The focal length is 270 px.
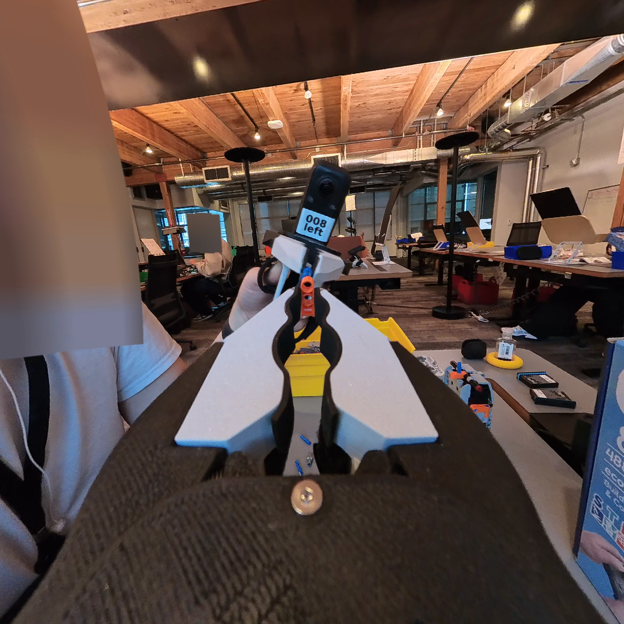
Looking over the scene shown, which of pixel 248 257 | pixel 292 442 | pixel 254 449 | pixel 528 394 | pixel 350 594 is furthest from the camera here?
pixel 248 257

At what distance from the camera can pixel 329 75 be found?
91.97 inches

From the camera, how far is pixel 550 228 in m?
2.046

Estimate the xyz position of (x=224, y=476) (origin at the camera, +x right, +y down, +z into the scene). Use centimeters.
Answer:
(-1.9, 3.6, 5.8)

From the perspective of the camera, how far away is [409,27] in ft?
7.031

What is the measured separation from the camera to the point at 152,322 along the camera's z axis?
1.325ft

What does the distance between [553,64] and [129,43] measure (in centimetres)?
591.0

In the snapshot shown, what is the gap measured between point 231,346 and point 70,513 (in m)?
0.385

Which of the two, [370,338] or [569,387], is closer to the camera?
[370,338]

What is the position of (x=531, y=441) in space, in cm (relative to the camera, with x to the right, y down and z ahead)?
(32.6, 19.4, 39.5)

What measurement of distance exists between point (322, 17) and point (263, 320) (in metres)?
3.230

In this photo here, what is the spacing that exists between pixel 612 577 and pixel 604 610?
0.036 m

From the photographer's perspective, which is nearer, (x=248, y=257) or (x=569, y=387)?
(x=569, y=387)

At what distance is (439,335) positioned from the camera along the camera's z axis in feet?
8.766

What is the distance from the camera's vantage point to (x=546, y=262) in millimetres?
2020

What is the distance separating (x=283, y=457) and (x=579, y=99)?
7625mm

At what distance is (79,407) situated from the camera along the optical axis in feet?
1.005

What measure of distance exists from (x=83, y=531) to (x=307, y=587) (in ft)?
0.139

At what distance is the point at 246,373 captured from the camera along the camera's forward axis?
8.2cm

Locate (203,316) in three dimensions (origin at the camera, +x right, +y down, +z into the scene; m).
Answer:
(-1.560, 0.074, 3.837)

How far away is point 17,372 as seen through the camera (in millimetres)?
260

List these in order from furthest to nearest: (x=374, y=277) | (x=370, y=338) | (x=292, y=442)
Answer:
(x=374, y=277) → (x=292, y=442) → (x=370, y=338)

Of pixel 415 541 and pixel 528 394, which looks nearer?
pixel 415 541
